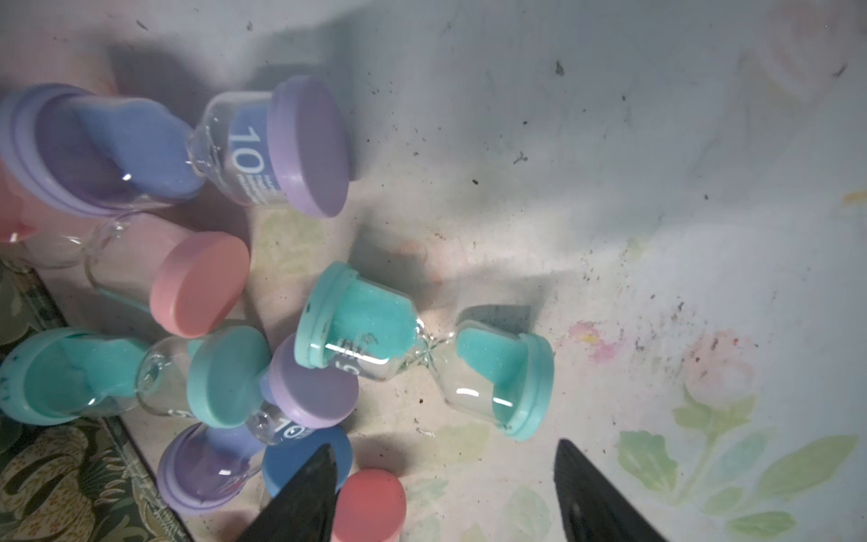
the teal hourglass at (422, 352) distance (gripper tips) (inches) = 3
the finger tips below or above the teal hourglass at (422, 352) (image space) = below
